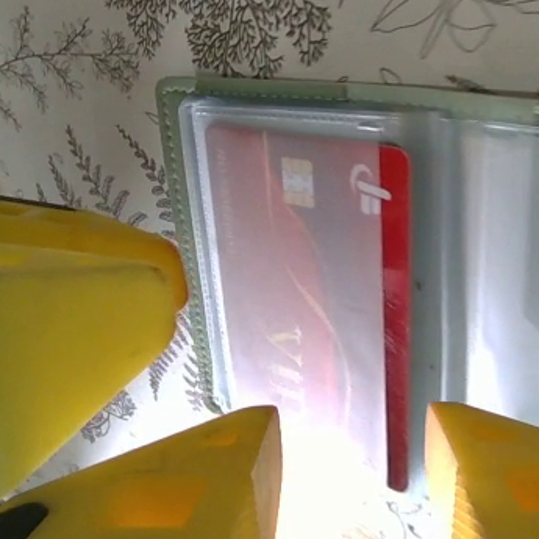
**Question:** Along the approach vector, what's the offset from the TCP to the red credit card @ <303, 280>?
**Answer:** 52 millimeters

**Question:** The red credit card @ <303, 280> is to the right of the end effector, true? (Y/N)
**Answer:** N

